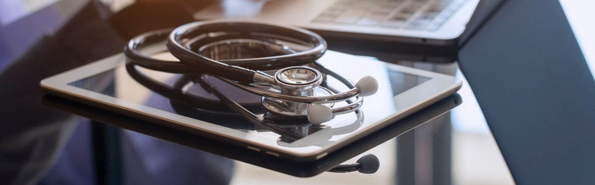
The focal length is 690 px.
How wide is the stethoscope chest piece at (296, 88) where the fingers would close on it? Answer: 41 mm
